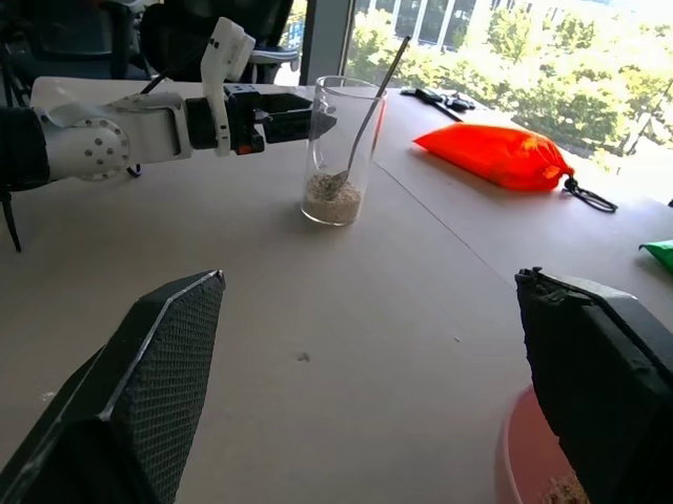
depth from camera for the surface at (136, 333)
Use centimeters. I'd say 6.8 centimeters.
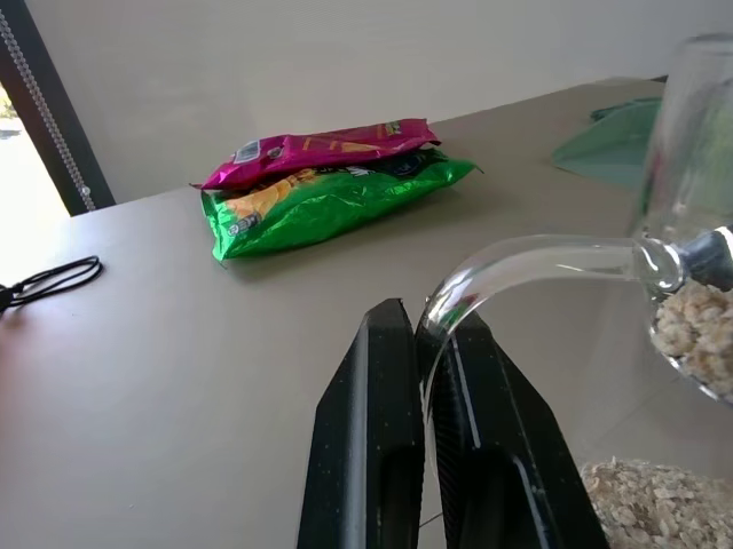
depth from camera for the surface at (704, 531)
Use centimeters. I'd say 12.9 centimeters.
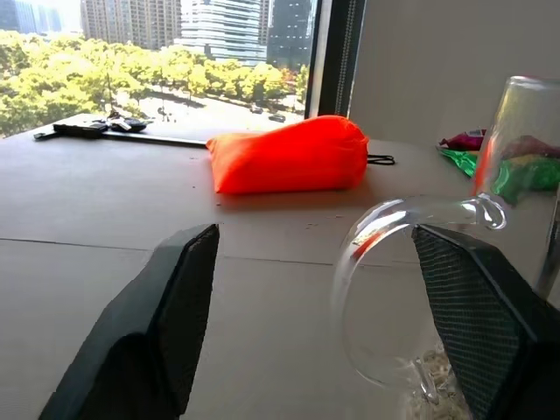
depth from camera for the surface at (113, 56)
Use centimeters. I'd say 116.2 centimeters.
